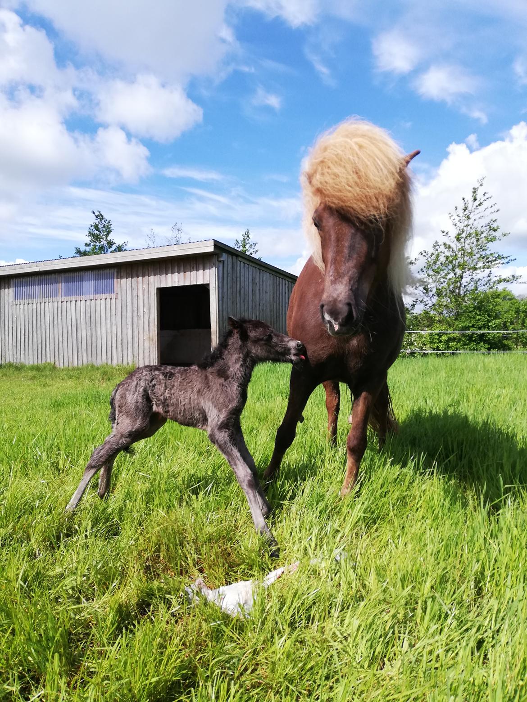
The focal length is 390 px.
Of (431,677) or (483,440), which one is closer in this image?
(431,677)

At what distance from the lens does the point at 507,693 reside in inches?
53.9

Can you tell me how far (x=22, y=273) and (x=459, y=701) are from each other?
16.5 meters

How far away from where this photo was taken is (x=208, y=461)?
346 cm

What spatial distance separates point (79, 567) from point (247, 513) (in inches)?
41.4

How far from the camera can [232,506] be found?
2.72 m

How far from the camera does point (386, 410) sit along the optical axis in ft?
13.7

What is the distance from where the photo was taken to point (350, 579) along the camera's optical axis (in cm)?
197

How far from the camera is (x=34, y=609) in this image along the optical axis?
5.72ft

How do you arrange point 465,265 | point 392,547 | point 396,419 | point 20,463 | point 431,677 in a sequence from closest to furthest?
point 431,677
point 392,547
point 20,463
point 396,419
point 465,265

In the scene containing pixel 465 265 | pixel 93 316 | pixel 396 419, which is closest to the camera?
pixel 396 419

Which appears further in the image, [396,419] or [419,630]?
[396,419]

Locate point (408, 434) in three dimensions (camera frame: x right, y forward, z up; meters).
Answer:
(1.67, 4.50, -0.95)

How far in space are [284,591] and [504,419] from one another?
437 cm

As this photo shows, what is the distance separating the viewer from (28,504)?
2707 mm

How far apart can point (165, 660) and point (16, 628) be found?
67 centimetres

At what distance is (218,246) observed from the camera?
11.5m

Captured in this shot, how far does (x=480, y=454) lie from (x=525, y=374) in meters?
6.46

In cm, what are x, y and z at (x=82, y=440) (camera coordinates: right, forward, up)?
(-192, 415, -95)

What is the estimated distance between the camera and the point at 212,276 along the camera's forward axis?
38.6 feet

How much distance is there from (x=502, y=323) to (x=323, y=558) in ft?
68.3

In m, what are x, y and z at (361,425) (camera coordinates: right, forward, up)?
(0.74, 2.98, -0.57)

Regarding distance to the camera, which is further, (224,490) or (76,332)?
(76,332)
